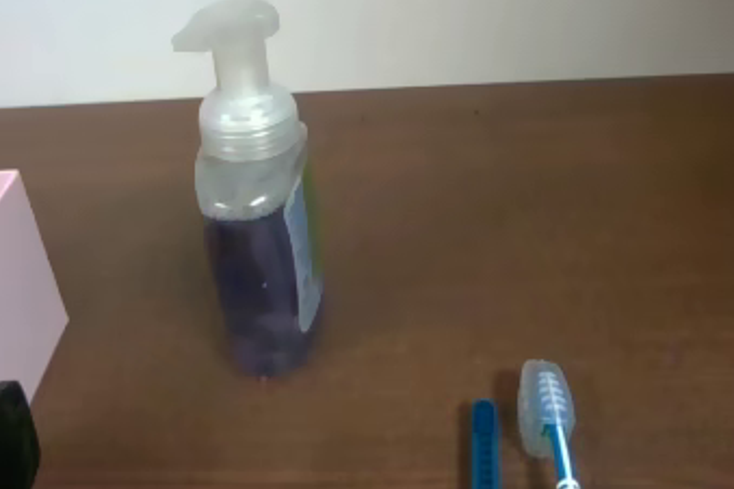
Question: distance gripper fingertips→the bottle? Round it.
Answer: 8 inches.

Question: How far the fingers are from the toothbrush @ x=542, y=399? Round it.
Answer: 8 inches.

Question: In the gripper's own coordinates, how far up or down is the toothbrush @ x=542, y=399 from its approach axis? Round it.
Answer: 5 inches down.

